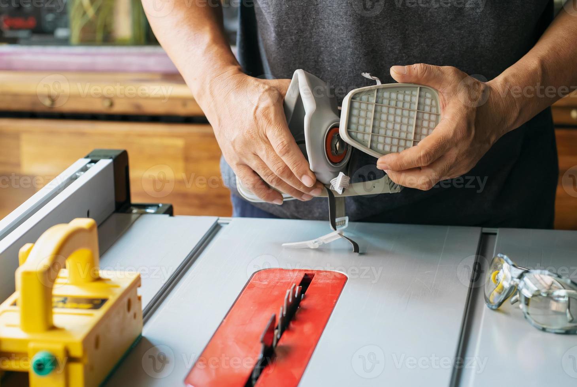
1. Hey, which is nearer the camera, the respirator mask at 351,130 or the yellow push stick handle at 48,267?
The yellow push stick handle
2. Say the depth of the orange valve ring at 329,146. Give it in cm.
100.3 cm
3. What's the depth of the white strap clip at 315,241 in this frame, in cm?
105.3 cm
